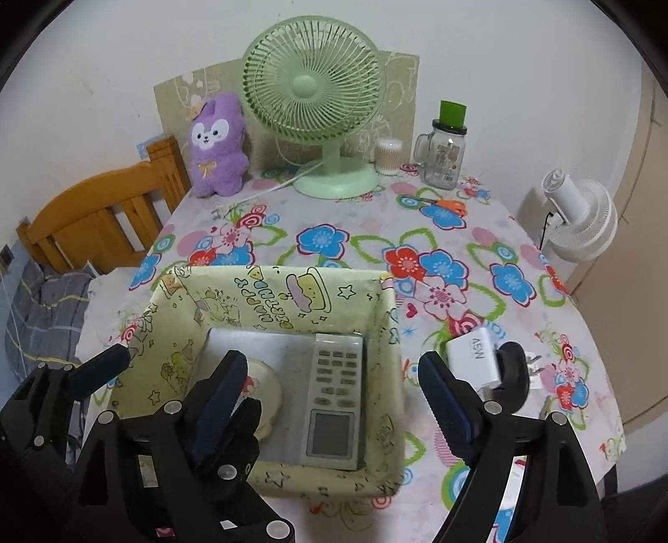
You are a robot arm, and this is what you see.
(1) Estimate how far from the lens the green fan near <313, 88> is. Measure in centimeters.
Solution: 26.5 cm.
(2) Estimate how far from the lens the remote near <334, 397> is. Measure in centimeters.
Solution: 19.4 cm.
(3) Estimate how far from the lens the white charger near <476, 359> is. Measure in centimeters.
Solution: 19.9 cm.
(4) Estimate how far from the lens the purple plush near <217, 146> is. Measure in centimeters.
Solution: 41.2 cm.
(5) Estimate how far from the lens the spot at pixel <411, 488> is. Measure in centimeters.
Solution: 16.0 cm.
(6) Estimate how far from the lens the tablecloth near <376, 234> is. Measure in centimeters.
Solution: 37.5 cm.
